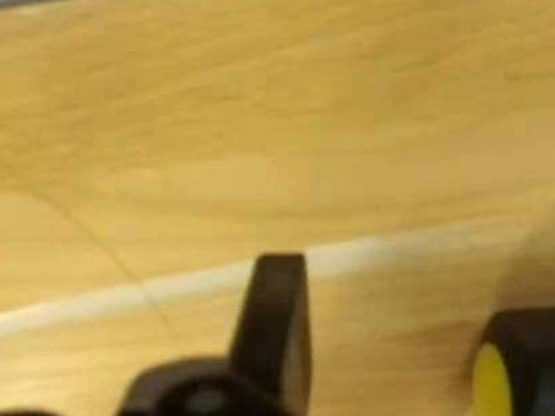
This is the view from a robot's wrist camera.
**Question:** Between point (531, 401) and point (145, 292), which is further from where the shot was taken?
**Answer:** It would be point (145, 292).

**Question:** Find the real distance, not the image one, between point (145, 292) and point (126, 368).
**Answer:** I get 0.8 in.

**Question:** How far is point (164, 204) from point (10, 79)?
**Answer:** Somewhere around 1.6 in.

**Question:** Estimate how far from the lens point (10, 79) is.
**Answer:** It's about 8.9 in away.

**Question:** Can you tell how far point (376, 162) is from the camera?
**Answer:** 8.7 in.

